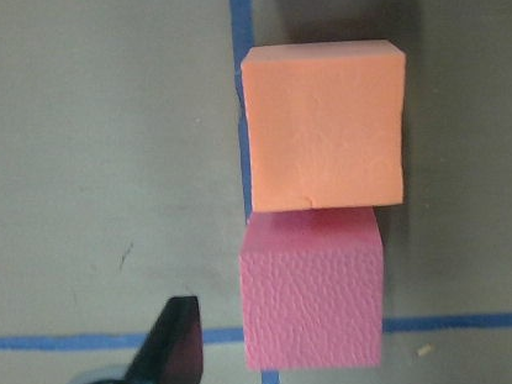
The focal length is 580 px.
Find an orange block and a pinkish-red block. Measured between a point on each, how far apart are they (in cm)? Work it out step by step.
Orange block: pixel (323, 103), depth ≈ 22.0 cm
Pinkish-red block: pixel (310, 263), depth ≈ 24.2 cm
Gap across the image ≈ 6.5 cm
Depth gap = 24.2 − 22.0 = 2.2 cm
Straight-line distance = √(gap across the image² + depth gap²) = √(6.5² + 2.2²) = 6.9 cm
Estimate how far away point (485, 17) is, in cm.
26.6
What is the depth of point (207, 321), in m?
0.314
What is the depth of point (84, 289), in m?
0.306
